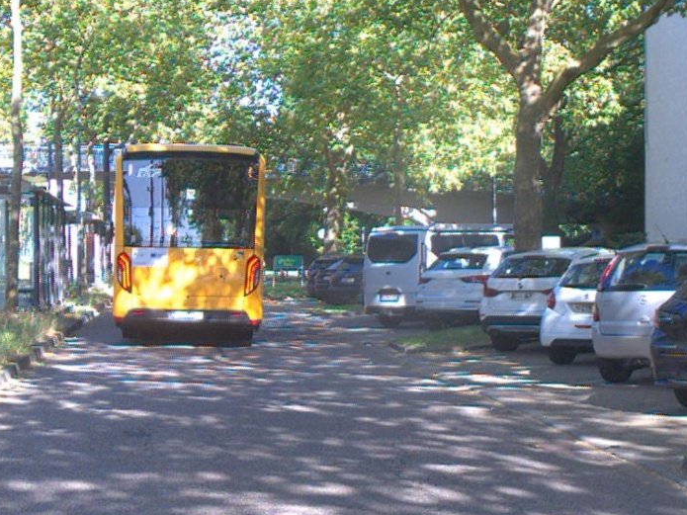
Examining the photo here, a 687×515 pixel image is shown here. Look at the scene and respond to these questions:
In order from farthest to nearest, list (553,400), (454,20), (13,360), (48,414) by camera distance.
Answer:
(454,20) > (13,360) > (553,400) > (48,414)

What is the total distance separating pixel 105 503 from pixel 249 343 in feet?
55.3

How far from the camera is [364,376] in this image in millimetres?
19841

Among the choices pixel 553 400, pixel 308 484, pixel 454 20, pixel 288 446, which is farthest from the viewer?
pixel 454 20

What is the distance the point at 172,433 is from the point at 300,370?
7.65 meters

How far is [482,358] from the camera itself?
22937 mm

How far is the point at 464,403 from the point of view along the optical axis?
54.0 feet

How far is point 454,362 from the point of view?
22.1m

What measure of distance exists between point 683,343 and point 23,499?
25.2 ft

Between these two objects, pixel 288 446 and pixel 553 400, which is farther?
pixel 553 400

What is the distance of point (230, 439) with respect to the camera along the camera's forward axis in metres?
13.0

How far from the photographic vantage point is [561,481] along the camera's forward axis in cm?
1096

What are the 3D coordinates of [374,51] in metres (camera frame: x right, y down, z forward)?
(0.78, -5.06, 41.49)

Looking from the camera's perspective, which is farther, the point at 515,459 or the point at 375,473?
the point at 515,459

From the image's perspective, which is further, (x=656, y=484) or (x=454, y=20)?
(x=454, y=20)

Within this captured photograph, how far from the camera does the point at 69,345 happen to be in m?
25.1

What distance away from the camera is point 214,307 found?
2614cm

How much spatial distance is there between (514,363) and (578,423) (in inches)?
289

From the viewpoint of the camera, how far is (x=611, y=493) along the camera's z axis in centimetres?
1043

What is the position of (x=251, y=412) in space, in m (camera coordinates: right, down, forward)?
(-0.87, 1.41, 15.19)

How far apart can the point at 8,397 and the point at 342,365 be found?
262 inches

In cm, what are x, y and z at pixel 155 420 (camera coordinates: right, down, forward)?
(-171, 141, 1439)

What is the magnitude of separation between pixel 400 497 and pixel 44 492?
7.34 feet
